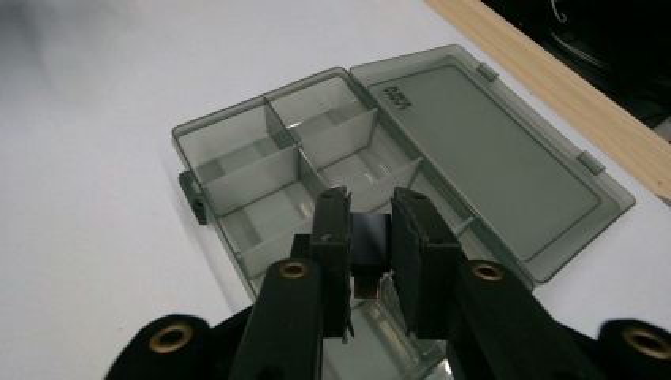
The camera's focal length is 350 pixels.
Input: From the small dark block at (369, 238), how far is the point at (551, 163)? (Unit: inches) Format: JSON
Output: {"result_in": 9.7}
